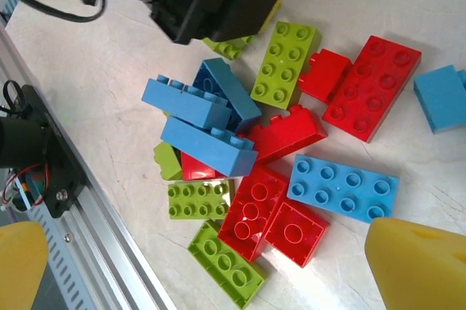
What gripper opening do I need for the lime brick near 294,42? No need to be exact. Write numbers in words.
=> three centimetres
How long is it, the lime brick near 294,42? No need to be exact. Write numbers in words.
=> six centimetres
In the real world, how wide is the blue brick near 354,192? No need to be exact. Write numbers in words.
=> three centimetres
